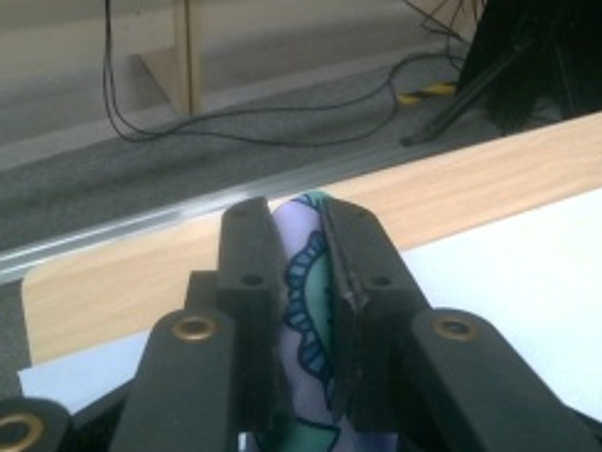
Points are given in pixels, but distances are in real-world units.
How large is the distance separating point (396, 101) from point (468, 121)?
22.5 centimetres

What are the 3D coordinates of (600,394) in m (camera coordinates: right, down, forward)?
(0.177, 0.100, 0.341)

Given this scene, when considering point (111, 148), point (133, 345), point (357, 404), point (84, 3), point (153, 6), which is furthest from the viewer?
point (111, 148)

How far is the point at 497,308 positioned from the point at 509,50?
1278 mm

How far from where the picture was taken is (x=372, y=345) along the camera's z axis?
0.079 m

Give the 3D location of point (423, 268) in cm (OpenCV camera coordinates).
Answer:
(8.6, 3.0, 39.1)

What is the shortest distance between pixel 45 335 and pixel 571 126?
536 millimetres

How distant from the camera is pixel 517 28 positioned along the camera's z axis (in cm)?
142.2

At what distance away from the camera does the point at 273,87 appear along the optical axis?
5.612 ft

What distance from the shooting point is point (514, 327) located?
1.201ft

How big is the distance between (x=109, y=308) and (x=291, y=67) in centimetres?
155.9

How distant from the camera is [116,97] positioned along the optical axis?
1.568m

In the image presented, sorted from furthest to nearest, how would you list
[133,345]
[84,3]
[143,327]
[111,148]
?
[111,148] > [84,3] > [143,327] > [133,345]

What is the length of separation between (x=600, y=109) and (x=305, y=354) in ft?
5.368

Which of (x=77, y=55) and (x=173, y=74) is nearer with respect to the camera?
(x=77, y=55)

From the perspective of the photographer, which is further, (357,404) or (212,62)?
(212,62)

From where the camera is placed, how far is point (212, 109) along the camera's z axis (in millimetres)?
1588

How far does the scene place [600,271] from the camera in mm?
411

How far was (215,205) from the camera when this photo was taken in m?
1.317

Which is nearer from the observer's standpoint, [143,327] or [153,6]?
[143,327]

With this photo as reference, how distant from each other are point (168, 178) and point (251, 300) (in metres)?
1.335

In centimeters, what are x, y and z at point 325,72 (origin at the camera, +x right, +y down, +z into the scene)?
(7.9, -52.1, 180.6)

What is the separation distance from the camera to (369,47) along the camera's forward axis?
1948mm
